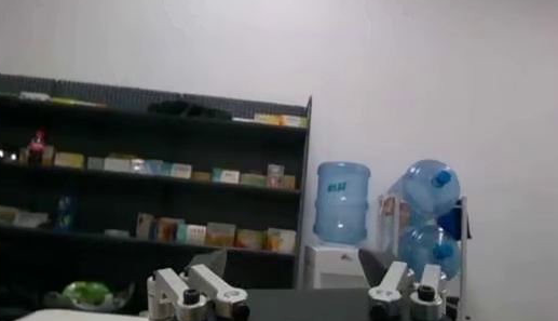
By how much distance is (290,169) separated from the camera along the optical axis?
2.02 m

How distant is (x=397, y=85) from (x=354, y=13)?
0.52 meters

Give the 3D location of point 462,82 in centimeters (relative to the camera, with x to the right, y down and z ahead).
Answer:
(111.8, -47.1, 215.8)

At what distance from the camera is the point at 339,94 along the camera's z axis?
6.925 feet

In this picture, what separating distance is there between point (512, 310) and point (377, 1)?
78.23 inches

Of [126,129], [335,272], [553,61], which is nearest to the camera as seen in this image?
[335,272]

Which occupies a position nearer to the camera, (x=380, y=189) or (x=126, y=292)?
(x=126, y=292)

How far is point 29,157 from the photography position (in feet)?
5.70

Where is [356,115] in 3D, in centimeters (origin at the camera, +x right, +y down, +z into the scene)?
(45.8, -26.5, 209.8)

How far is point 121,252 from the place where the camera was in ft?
6.15

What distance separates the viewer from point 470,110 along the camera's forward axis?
2135 millimetres

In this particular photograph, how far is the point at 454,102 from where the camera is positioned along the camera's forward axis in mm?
2138

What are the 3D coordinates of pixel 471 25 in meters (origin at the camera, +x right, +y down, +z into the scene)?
(1.198, -0.838, 2.214)

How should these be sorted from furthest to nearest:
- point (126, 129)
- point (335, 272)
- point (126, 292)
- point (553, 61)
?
point (553, 61), point (126, 129), point (126, 292), point (335, 272)

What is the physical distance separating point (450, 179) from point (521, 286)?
99.2 centimetres

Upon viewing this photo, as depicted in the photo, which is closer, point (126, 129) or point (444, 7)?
point (126, 129)

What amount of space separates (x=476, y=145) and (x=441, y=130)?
0.746 ft

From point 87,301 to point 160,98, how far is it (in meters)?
1.11

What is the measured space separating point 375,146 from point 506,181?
819 mm

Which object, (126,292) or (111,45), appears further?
(111,45)

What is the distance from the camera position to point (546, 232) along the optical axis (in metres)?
2.05

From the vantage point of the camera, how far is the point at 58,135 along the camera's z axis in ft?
6.50

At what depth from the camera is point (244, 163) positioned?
2.01 metres
